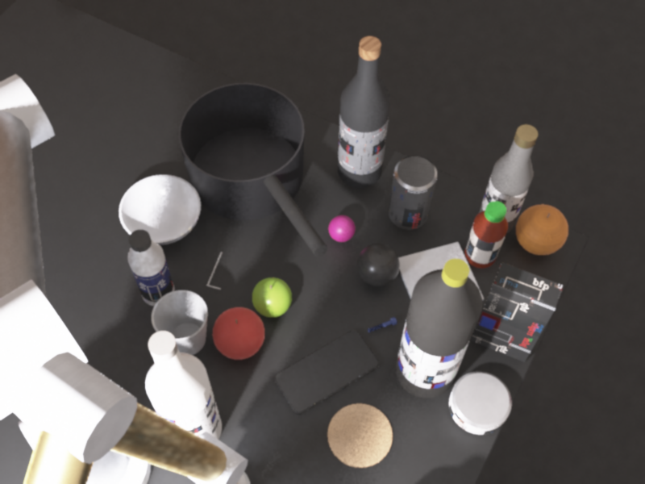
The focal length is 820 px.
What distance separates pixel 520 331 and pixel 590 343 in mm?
1202

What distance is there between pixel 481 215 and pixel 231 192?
0.387m

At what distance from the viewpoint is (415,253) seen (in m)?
1.316

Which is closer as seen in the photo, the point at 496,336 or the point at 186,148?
the point at 496,336

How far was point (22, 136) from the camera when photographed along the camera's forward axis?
0.960m

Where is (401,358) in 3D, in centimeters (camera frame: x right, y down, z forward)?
(11.2, 16.4, 115.2)

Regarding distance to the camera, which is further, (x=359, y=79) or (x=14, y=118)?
(x=359, y=79)

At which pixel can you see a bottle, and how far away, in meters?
(487, 235), 1.231 meters

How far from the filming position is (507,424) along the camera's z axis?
2139mm

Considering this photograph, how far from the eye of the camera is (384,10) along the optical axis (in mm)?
2909

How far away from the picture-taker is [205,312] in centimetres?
117.8

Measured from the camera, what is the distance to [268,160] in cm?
141.1

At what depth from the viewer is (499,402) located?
1160mm

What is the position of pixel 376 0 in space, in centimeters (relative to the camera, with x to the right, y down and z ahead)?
(19.2, -86.7, 293.6)

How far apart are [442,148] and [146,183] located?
143.4 centimetres

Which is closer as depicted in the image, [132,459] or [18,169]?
[18,169]

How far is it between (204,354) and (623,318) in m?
1.482

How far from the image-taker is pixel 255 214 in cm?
133.9
